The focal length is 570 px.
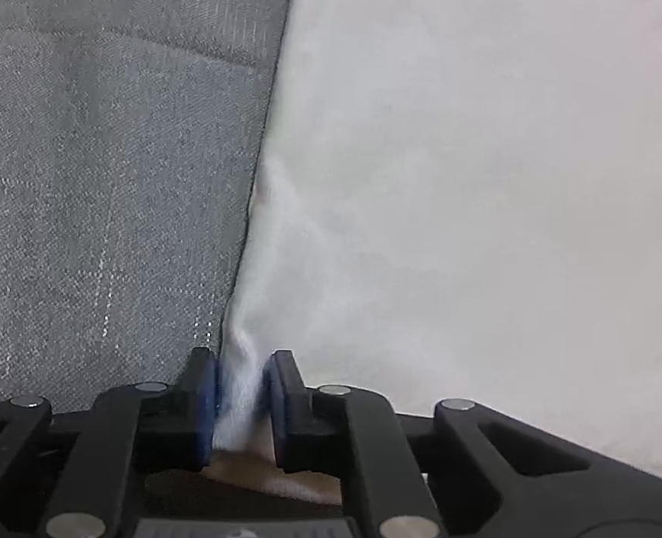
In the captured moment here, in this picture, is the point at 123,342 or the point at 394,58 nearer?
the point at 123,342

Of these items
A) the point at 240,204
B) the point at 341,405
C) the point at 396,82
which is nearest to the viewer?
the point at 341,405

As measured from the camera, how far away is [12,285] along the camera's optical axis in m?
0.157

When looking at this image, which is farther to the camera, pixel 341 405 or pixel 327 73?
pixel 327 73

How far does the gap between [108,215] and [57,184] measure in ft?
0.067

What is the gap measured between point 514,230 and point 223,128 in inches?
4.84

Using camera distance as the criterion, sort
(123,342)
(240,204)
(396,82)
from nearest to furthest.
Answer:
1. (123,342)
2. (240,204)
3. (396,82)

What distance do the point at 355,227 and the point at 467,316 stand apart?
0.180 feet

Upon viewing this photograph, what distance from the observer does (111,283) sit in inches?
6.62

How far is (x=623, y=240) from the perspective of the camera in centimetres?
25.0

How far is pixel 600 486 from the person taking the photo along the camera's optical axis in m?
0.070

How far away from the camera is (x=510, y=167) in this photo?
0.232 meters

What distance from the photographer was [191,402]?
0.105m

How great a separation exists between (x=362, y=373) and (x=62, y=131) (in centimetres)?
13.0

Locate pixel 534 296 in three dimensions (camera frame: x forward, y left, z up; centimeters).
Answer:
(22.3, -8.4, -1.2)

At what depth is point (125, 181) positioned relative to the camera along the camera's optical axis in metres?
0.176

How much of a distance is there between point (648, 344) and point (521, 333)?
0.085m

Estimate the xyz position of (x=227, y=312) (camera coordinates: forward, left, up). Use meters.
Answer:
(0.178, 0.033, -0.014)

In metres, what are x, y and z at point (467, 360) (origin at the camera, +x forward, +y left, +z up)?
(0.205, -0.051, -0.034)

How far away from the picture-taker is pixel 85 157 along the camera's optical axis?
0.567 feet

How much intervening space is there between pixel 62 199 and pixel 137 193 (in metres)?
0.025

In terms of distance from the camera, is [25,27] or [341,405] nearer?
[341,405]

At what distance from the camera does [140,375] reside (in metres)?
0.166
